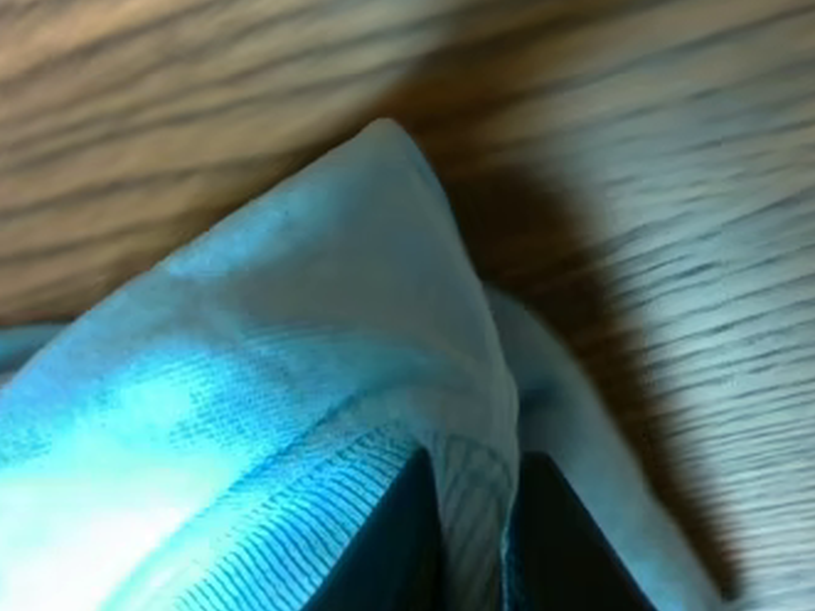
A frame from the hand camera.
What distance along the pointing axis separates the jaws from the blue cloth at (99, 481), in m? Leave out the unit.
0.015
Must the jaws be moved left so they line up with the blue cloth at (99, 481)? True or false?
true
